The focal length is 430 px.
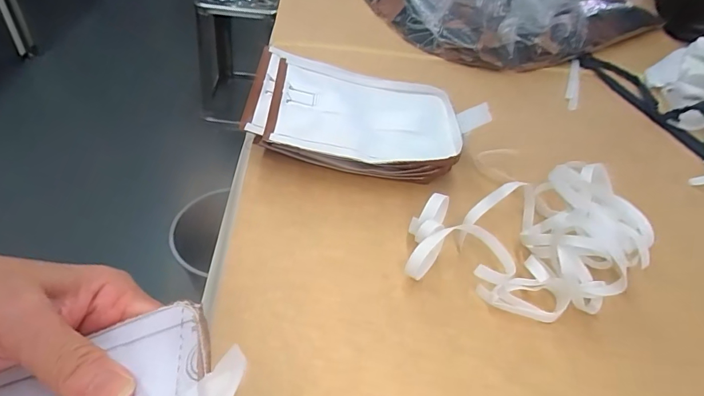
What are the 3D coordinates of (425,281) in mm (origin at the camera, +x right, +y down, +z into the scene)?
(56, 64, 333)

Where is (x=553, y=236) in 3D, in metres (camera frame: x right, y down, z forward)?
(0.150, 0.029, 0.324)

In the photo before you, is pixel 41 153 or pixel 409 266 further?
pixel 41 153

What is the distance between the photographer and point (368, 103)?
432 millimetres

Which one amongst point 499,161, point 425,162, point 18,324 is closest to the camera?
point 18,324

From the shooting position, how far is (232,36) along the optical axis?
5.525 ft

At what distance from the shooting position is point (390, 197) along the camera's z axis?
0.399m

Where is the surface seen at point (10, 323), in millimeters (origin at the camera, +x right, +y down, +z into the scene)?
(-133, 49, 169)

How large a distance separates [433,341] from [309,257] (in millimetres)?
111

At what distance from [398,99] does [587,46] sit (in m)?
0.346

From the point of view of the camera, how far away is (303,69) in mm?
444

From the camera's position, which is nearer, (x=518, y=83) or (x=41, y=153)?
(x=518, y=83)

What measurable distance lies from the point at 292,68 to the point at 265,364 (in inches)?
11.39

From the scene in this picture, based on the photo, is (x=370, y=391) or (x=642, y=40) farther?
(x=642, y=40)

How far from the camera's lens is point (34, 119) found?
193.9 cm

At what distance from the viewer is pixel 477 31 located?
59.0cm

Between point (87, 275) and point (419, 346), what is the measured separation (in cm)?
20.5

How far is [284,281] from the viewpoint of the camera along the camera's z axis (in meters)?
0.321

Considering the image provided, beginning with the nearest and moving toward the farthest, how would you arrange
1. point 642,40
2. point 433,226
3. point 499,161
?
point 433,226
point 499,161
point 642,40

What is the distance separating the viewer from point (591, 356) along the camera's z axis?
30.8cm

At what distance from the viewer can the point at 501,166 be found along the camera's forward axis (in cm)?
43.3

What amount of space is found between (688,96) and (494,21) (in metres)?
0.260

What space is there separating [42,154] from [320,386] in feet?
7.258
